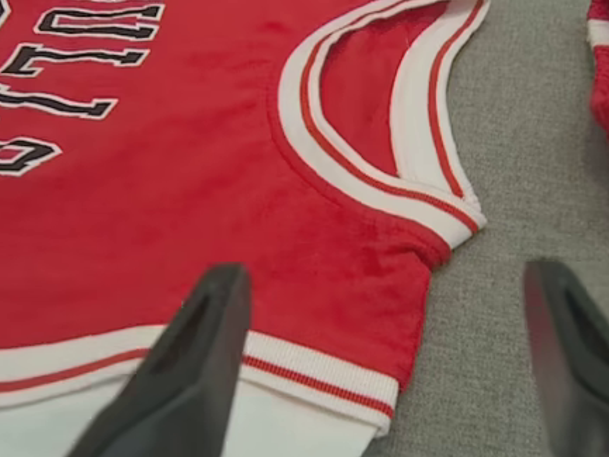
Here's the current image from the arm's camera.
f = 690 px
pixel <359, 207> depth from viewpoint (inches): 8.7
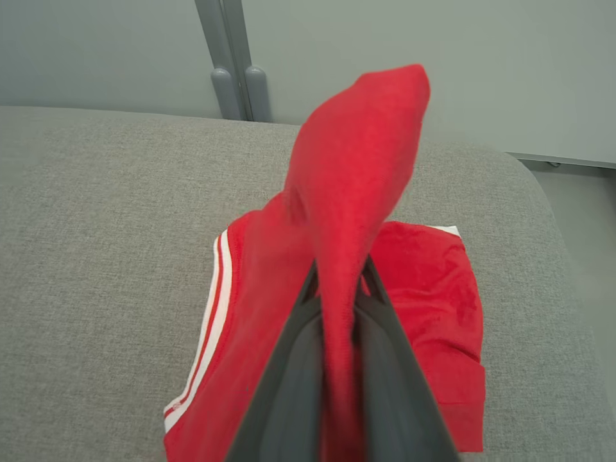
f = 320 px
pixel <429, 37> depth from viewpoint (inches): 18.5
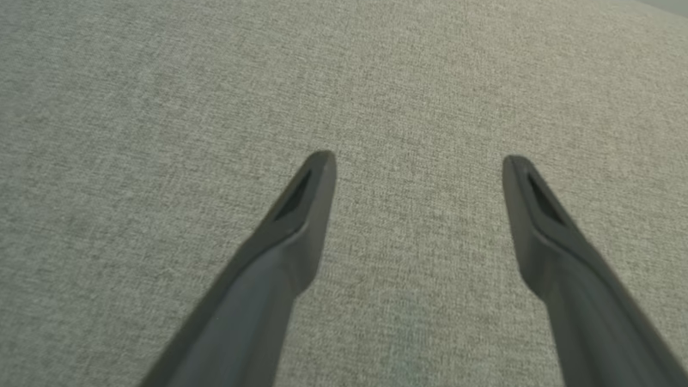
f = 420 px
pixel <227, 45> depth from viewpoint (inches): 8.1
